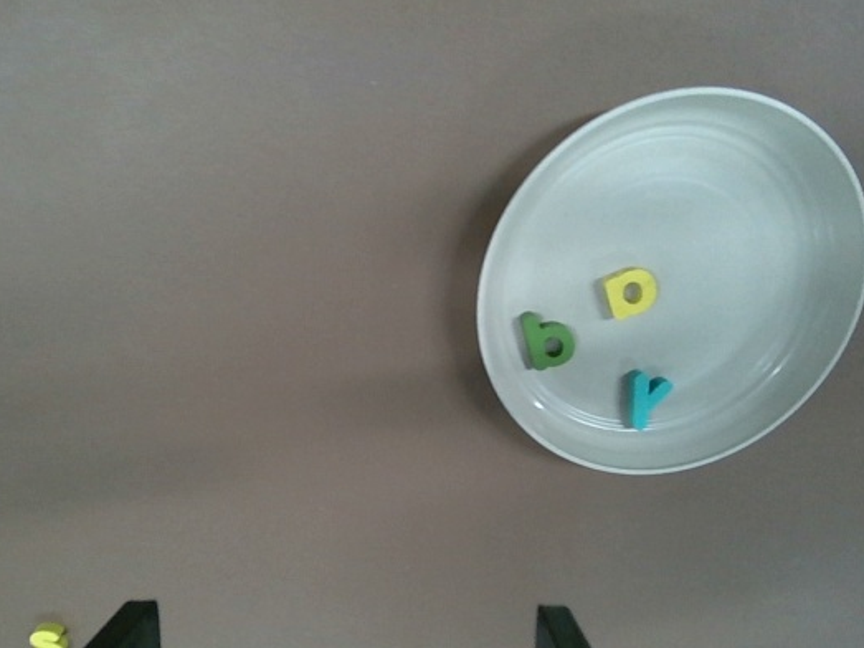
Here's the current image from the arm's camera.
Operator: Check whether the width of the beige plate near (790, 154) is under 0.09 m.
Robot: nope
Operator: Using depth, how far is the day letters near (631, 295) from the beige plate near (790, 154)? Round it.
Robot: ~0.10 m
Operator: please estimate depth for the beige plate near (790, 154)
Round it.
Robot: 0.30 m from the camera.
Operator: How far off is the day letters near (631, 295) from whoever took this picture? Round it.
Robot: Depth: 0.34 m.
